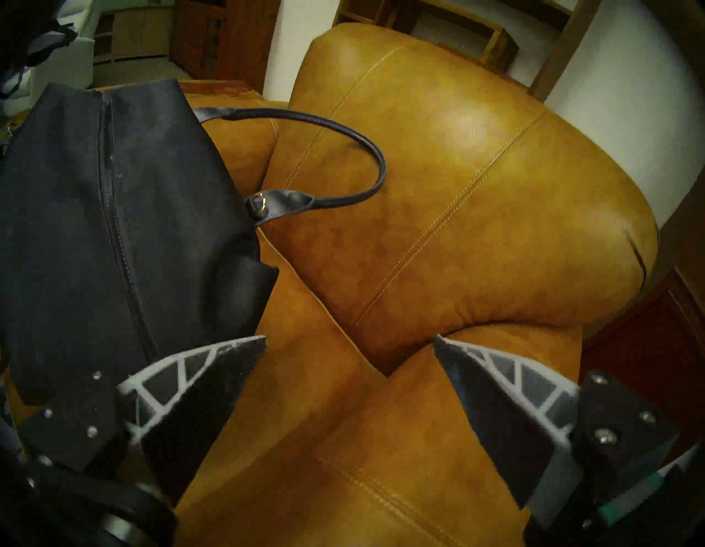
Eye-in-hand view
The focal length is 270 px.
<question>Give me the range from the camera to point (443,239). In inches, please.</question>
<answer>15.2 in</answer>
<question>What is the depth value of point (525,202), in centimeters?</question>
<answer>34.1 cm</answer>
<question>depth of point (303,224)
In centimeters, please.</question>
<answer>51.9 cm</answer>
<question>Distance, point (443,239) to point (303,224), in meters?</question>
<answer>0.267 m</answer>
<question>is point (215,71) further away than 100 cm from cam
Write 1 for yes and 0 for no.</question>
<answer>1</answer>
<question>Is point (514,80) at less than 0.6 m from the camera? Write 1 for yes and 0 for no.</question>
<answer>0</answer>
